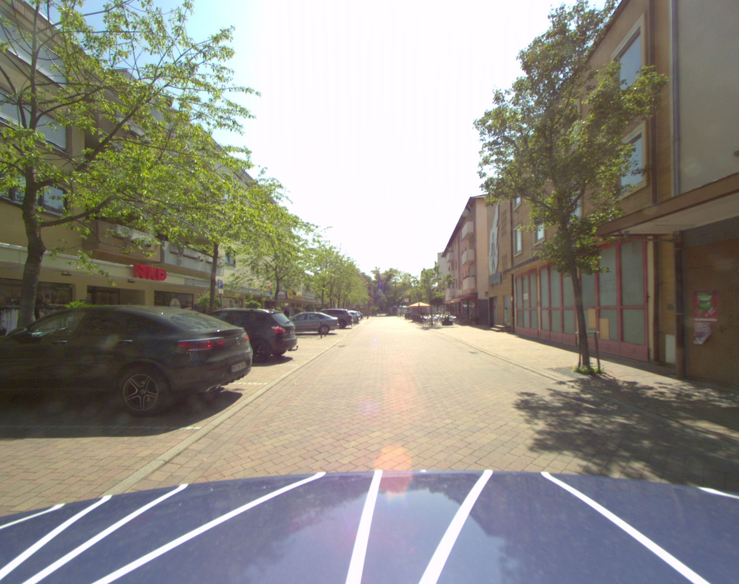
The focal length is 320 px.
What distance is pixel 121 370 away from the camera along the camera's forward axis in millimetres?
4622

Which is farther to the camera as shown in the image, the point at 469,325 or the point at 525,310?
the point at 469,325

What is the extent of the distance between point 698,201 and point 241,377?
760cm

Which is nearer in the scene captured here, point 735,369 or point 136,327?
point 136,327

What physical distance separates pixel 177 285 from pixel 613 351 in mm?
19574

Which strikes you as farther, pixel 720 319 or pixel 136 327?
pixel 720 319

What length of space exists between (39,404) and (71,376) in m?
0.87

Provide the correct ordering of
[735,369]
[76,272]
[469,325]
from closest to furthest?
[735,369] < [76,272] < [469,325]

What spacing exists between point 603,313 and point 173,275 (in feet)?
73.3

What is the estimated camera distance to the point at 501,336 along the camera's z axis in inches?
722

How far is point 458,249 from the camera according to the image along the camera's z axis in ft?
150

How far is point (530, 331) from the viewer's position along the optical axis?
54.6 ft

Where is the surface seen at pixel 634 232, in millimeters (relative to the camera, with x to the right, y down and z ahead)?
(4870, -1074, 5845)

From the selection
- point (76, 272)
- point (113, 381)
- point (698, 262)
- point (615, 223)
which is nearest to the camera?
point (113, 381)

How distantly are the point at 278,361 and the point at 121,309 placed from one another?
42.6 ft

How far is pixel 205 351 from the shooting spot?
4.92 meters

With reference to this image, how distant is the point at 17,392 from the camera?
4.81 metres

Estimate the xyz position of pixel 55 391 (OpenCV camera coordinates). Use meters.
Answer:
(-4.47, 1.42, 4.72)

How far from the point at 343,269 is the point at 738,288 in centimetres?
3562

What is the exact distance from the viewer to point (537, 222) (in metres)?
8.82

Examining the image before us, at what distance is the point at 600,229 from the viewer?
286 inches

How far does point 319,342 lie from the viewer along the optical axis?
55.2 ft

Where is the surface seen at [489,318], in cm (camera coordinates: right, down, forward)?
(1175, 259, 3099)
